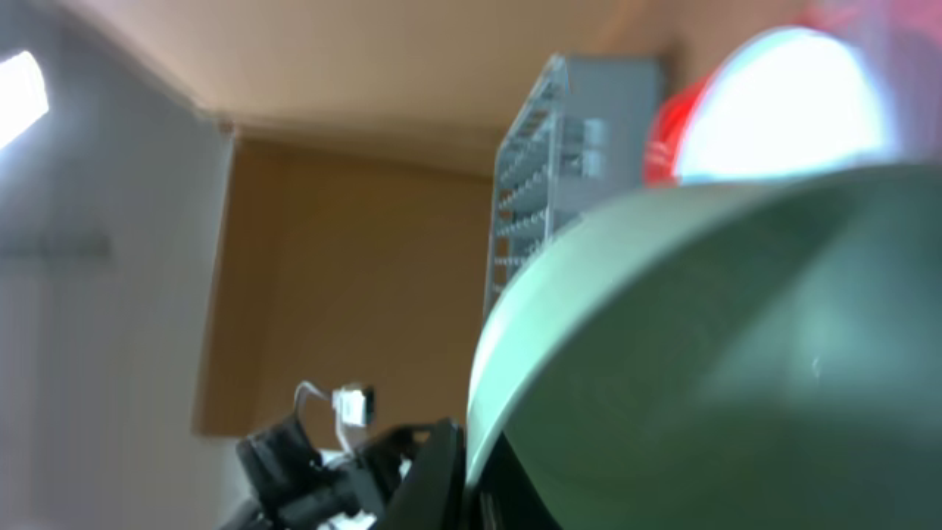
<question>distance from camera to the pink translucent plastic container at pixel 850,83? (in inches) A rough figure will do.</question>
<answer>10 in</answer>
